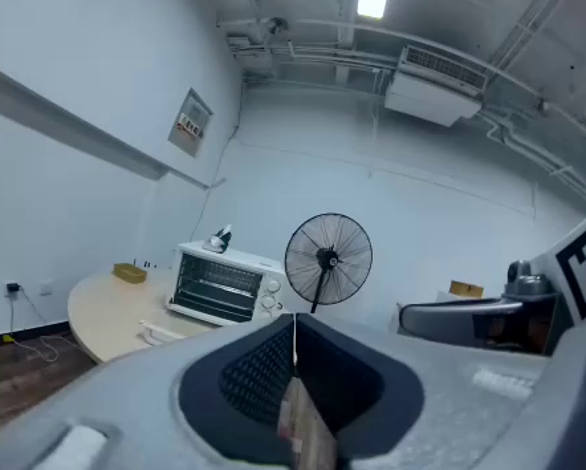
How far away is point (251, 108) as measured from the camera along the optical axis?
7.584ft

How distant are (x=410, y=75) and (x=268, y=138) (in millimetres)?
1708

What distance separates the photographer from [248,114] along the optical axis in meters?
2.314

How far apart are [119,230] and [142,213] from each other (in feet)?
0.878

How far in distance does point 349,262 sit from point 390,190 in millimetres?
998

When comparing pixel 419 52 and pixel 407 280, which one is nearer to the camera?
pixel 419 52

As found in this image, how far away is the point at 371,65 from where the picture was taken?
5.374 feet

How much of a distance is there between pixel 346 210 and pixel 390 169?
71.0cm

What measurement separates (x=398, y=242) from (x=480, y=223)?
112.8 centimetres

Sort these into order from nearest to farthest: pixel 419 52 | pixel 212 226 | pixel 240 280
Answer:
pixel 240 280, pixel 419 52, pixel 212 226

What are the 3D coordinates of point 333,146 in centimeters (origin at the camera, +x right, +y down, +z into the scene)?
(46.9, -101.9, 215.4)

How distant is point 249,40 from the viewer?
1570 millimetres

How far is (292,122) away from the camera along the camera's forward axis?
223.2cm

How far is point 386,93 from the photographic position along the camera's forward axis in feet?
6.091

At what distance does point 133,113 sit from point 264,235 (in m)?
1.644

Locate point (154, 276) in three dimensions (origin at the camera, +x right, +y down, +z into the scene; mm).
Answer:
(-759, 242, 976)

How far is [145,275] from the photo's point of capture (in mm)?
860

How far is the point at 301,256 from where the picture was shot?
5.331 ft

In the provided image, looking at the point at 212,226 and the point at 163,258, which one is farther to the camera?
the point at 212,226

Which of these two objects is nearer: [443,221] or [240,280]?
[240,280]

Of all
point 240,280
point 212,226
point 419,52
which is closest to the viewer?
point 240,280

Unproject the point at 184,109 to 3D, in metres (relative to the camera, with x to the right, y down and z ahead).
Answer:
(-1.009, -1.140, 1.512)

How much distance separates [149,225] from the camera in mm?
1624
